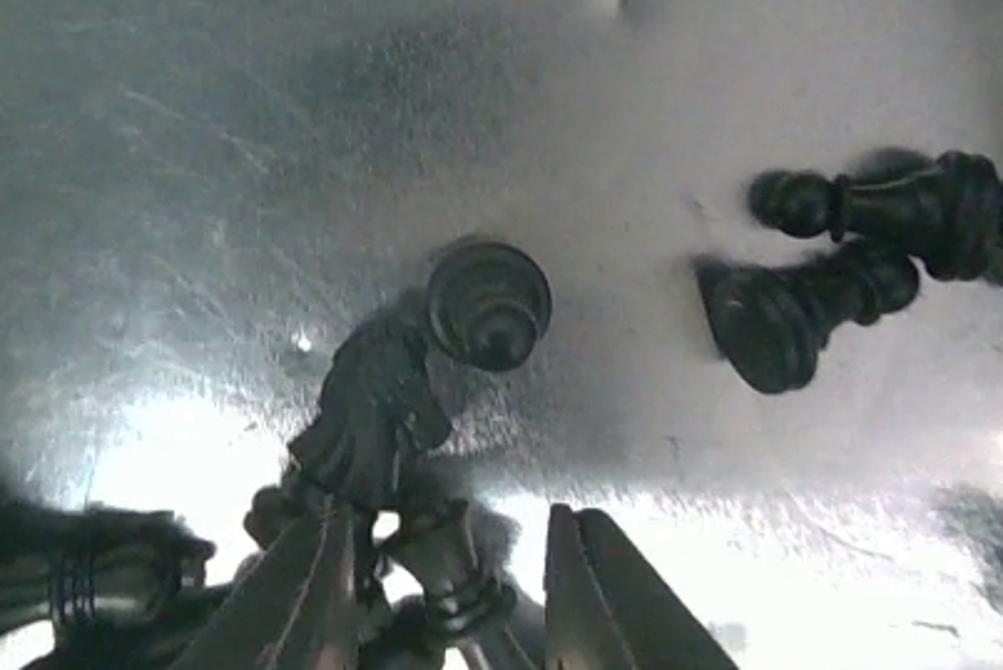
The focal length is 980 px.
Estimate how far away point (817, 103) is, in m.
0.12
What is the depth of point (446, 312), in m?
0.12
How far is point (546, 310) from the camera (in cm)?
12.1
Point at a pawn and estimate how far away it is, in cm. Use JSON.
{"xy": [772, 320], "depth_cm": 11.4}
